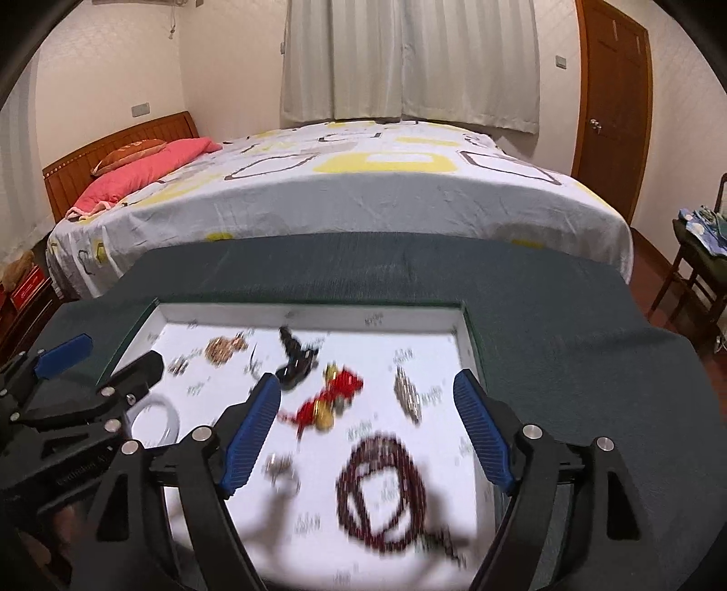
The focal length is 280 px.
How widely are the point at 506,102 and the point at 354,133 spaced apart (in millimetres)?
1080

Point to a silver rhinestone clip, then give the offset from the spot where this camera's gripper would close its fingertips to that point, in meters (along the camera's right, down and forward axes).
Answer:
(407, 396), offset (0.028, 0.031, 0.068)

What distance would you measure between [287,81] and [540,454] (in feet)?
6.689

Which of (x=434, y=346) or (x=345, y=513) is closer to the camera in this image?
(x=345, y=513)

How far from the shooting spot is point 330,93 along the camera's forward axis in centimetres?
137.5

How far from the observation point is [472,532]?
4.61 inches

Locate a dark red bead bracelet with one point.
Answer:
[382, 496]

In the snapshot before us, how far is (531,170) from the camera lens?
50.3cm

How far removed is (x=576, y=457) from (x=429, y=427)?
12.4 cm

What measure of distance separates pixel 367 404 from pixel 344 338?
0.228ft

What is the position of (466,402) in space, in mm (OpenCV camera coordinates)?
(39, 38, 101)

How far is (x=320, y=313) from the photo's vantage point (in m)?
0.242

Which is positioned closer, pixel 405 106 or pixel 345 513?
pixel 345 513

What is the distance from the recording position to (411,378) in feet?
0.688

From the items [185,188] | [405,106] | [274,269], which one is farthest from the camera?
[405,106]

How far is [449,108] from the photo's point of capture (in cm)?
131.2

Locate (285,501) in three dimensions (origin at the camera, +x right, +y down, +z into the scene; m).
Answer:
(-0.052, 0.125, 0.140)

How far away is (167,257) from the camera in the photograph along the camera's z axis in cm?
44.1

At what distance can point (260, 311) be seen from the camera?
247 millimetres
